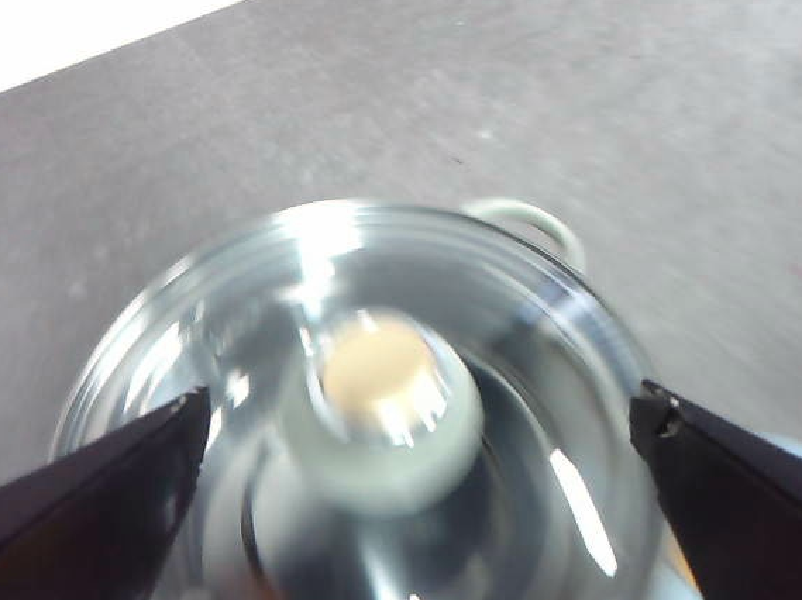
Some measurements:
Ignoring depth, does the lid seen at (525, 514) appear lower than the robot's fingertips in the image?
yes
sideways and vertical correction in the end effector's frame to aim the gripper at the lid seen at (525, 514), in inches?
1.9 in to the right; 5.6 in down
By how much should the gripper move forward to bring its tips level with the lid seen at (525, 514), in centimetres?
approx. 13.0 cm
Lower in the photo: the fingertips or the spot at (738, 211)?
the fingertips
